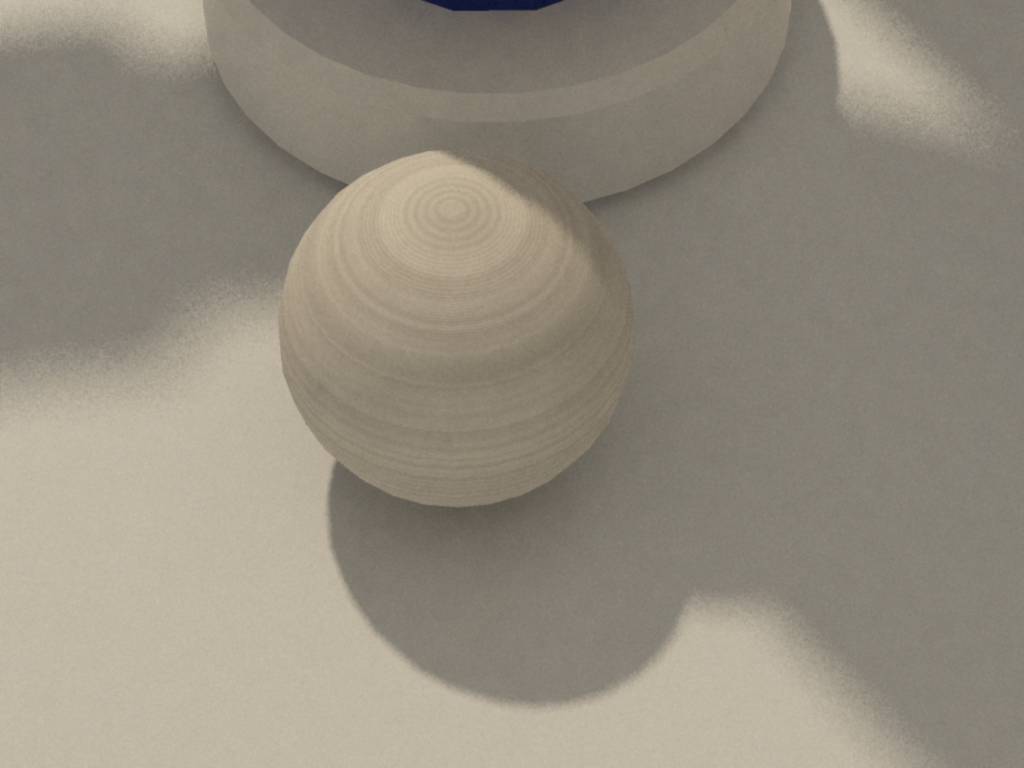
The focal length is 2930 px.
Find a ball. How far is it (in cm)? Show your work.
Position in the image: (456, 328)
Endpoints: (339, 192), (571, 462)
Size in the image = √((571 - 339)² + (462 - 192)²) = 356 px
True size ≈ 6.5 cm
Distance from the camera = focal length × true size / size in the image = 2930 × 6.5 / 356 = 53.5 cm
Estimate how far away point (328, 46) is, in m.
0.592
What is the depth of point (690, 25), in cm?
59.5
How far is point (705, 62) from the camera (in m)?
0.594
